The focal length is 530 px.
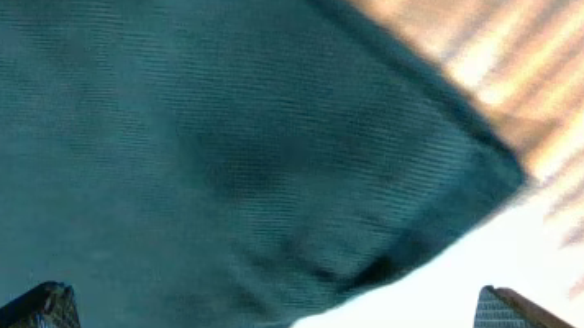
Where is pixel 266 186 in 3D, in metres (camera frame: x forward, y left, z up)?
(0.112, 0.005, -0.004)

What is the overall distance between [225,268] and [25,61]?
64mm

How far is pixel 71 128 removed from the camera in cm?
11.4

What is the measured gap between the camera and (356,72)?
0.312ft

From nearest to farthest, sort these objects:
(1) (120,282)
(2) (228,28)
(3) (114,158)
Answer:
1. (2) (228,28)
2. (3) (114,158)
3. (1) (120,282)

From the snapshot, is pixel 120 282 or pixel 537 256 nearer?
pixel 537 256

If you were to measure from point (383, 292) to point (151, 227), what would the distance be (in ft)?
0.18

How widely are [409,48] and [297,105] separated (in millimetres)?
23

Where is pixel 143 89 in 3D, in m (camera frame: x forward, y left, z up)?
(0.105, 0.030, 0.015)

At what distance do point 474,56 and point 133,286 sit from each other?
0.323 ft

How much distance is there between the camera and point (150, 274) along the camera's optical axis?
13.4cm

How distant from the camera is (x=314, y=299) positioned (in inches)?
5.01

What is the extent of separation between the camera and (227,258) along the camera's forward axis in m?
0.12

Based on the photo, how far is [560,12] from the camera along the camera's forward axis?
84mm

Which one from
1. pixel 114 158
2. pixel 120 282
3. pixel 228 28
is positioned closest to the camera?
pixel 228 28

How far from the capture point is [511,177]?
0.10m

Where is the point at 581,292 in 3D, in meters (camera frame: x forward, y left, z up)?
(0.113, -0.059, -0.026)

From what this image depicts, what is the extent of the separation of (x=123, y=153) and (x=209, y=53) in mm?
32

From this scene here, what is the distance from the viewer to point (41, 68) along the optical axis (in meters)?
0.11

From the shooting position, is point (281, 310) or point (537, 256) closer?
point (537, 256)

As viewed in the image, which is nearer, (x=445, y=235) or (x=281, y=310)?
(x=445, y=235)

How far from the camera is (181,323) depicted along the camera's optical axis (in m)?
0.14

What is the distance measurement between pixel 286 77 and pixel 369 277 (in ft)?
0.16
